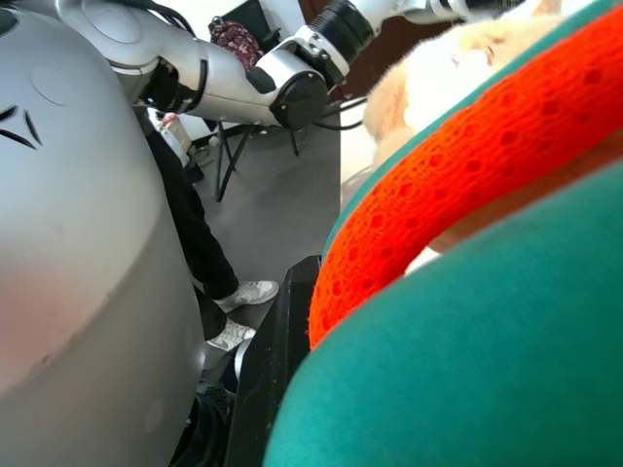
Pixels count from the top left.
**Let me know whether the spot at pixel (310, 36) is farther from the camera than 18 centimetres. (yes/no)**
Yes

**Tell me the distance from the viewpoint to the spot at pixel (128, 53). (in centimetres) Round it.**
28 centimetres

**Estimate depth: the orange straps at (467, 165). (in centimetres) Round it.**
6 centimetres

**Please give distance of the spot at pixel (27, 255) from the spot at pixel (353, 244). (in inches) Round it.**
6 inches

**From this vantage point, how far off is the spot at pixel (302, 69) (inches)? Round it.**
14 inches

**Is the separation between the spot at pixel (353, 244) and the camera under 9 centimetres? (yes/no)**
Yes

